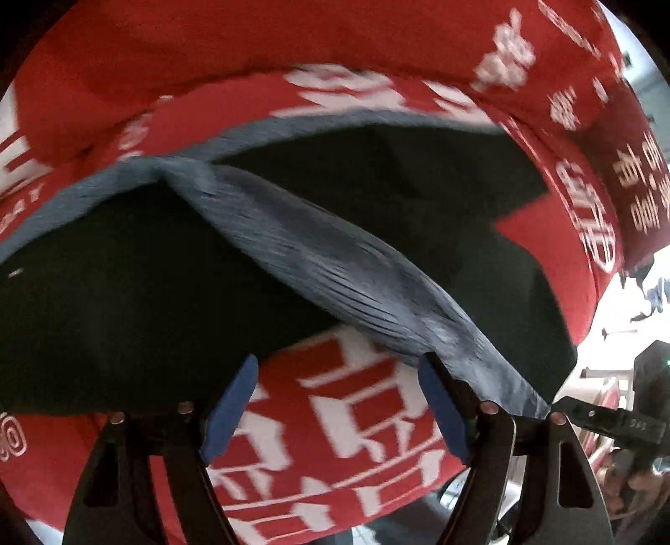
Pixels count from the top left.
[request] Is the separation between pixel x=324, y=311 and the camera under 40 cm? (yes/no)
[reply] Yes.
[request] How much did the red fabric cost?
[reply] Can't tell from the photo
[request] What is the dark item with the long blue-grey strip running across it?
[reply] It looks like a piece of dark fabric or clothing with a blue-grey band.
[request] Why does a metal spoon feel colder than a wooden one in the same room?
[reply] Metal conducts heat away from your hand faster than wood does.
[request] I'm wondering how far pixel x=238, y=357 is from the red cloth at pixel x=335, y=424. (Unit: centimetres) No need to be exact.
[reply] 9 cm.
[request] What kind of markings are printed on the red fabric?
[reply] White characters and decorative designs
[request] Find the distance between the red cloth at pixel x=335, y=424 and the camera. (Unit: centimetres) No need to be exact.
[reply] 18 cm.
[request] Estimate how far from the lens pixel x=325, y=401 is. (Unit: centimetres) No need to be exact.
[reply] 18 cm.
